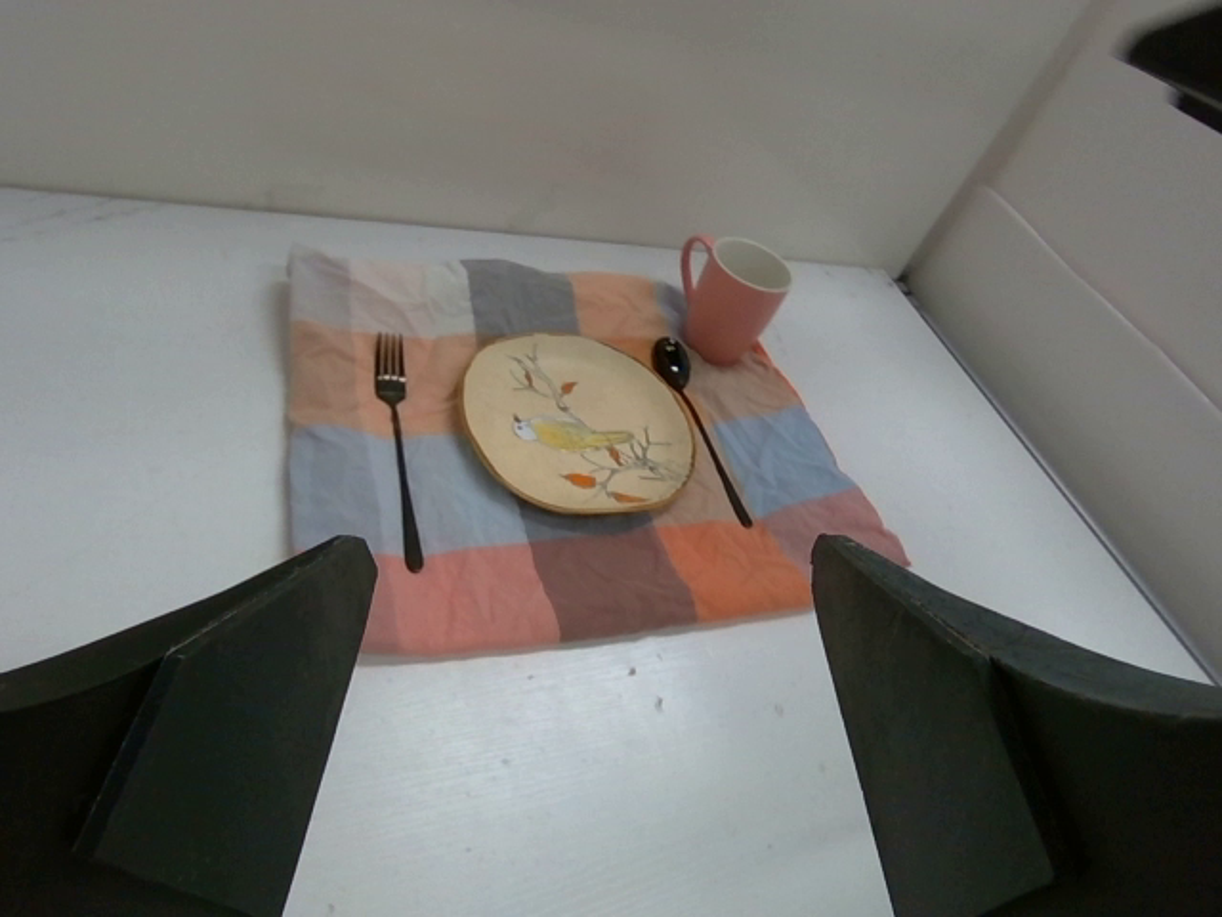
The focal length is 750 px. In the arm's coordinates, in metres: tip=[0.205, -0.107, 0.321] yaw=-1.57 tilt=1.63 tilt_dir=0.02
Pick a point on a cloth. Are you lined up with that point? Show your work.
Cloth: at (516, 577)
Where the gripper would land if lowered vertically: (415, 908)
Gap right in the picture ≈ 0.032 m
Gap up in the picture ≈ 0.200 m
Picture right, in the arm's axes = (cos(yaw), sin(yaw)) = (cos(-1.57), sin(-1.57)) = (0.001, -1.000)
Picture up, in the arm's axes = (-sin(yaw), cos(yaw)) = (1.000, 0.001)
Move = gap right × picture right + gap up × picture up = 0.032 × (0.001, -1.000) + 0.200 × (1.000, 0.001) = (0.200, -0.032) m
New position = tip + move = (0.205, -0.107) + (0.200, -0.032) = (0.405, -0.139) m
Distance to move = √(0.200² + (-0.032)²) = 0.203 m
Lined up (within 0.02 m)? 0.203 ≥ 0.02, so no
